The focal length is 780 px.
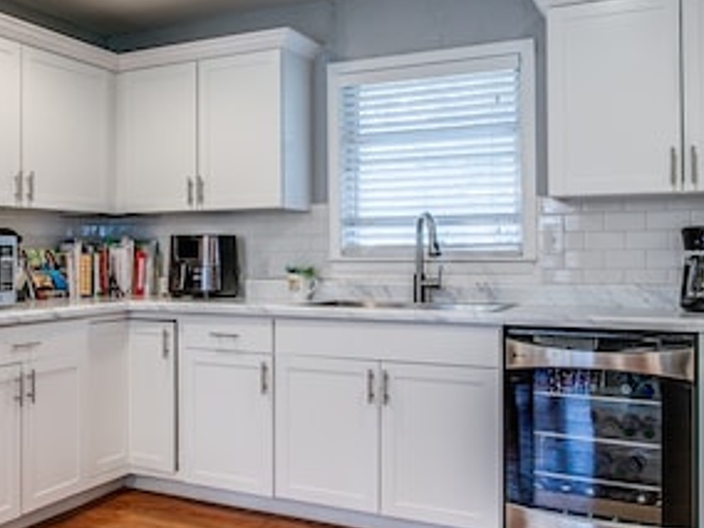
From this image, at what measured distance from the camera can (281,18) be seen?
162 inches

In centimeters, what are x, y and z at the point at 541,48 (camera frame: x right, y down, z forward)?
(84, -98, 365)

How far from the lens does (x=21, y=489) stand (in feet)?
9.86

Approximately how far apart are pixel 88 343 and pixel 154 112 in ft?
4.35

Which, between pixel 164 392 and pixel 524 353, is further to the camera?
pixel 164 392

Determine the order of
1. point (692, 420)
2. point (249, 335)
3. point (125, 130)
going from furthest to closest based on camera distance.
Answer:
point (125, 130) > point (249, 335) > point (692, 420)

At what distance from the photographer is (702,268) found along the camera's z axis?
3.24 meters

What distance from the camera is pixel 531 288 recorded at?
12.1ft

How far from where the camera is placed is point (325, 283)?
4.03 meters

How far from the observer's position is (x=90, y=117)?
3.91 meters

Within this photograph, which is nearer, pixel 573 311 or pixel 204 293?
pixel 573 311

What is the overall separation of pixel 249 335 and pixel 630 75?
1.88 metres

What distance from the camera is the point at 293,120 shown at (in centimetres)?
388

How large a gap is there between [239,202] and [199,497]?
1432mm

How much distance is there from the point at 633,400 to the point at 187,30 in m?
2.98

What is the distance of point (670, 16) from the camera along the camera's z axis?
313cm

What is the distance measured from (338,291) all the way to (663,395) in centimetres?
164

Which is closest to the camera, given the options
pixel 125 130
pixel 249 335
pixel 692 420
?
pixel 692 420

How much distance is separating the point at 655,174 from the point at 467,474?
1371 mm

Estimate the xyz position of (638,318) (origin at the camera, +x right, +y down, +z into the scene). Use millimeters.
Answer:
(990, 188, 2905)

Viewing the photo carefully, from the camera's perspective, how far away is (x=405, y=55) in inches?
152

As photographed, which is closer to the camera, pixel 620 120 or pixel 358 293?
pixel 620 120

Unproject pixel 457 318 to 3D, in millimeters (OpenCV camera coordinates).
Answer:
(391, 207, 3087)
